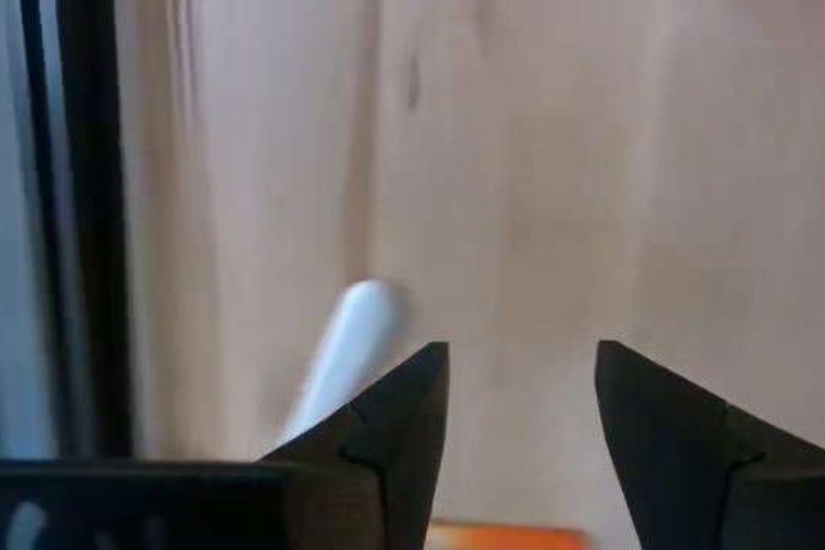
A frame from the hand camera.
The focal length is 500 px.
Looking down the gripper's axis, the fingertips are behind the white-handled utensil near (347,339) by 4.8 cm.
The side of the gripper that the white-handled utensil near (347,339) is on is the left.
